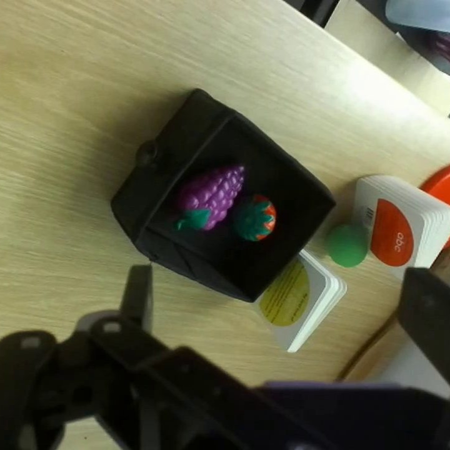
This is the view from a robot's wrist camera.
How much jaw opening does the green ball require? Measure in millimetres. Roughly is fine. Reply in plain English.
Measured across, the green ball comes to 50mm.
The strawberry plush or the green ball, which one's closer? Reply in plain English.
Measured from the camera, the closer of the green ball and the strawberry plush is the strawberry plush.
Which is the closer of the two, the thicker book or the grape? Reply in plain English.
Out of the thicker book and the grape, closest to the camera is the grape.
